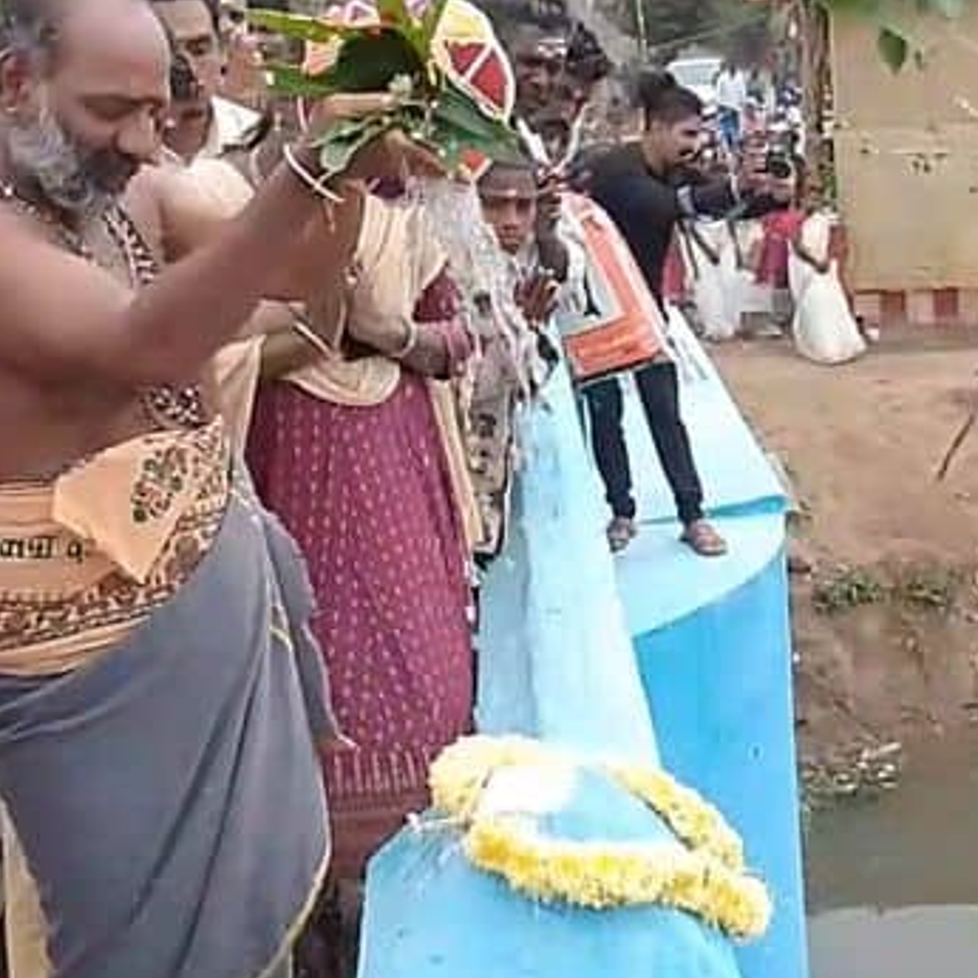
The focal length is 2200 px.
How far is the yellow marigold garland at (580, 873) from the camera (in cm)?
154.8
